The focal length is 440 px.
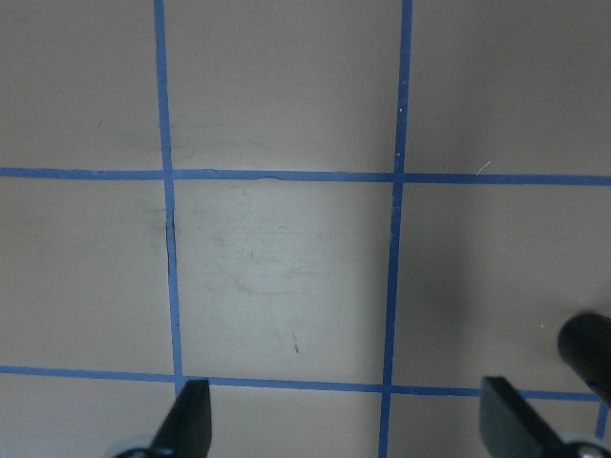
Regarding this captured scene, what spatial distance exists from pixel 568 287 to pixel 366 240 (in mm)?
216

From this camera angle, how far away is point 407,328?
0.481 meters

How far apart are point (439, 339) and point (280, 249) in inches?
7.83

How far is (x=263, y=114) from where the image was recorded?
0.443 metres

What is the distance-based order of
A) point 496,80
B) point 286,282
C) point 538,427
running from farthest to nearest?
point 286,282 > point 496,80 > point 538,427

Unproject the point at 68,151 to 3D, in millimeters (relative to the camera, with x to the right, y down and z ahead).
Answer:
(-252, -84, 465)

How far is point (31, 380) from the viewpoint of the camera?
52.5 cm

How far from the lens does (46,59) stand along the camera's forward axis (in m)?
0.446

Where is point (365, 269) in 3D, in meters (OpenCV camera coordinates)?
(0.061, 0.041, 0.471)

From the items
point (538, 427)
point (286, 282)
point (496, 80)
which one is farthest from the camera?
point (286, 282)

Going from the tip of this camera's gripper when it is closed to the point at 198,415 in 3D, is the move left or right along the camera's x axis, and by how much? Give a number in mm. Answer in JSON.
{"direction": "left", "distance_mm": 45}

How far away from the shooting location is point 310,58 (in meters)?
0.429

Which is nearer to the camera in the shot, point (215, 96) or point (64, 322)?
point (215, 96)

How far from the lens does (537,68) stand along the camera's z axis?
41.8 cm

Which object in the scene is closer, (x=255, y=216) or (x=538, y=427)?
(x=538, y=427)

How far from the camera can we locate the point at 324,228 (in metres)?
0.464

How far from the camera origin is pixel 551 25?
410mm

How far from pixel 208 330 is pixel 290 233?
147 millimetres

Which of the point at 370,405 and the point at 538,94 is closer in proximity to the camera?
the point at 538,94

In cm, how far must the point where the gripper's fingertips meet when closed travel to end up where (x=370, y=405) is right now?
37.6

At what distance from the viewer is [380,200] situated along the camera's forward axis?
454 millimetres

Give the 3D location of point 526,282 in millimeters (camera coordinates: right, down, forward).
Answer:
(228, 55, 463)

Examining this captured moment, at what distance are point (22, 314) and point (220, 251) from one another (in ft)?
0.812

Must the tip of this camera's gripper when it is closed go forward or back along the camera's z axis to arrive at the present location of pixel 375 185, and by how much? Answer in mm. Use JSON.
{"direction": "forward", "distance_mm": 291}

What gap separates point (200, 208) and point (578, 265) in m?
0.397

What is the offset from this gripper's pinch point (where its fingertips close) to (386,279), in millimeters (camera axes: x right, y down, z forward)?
(71, -6, 311)

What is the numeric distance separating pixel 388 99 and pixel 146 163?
255mm
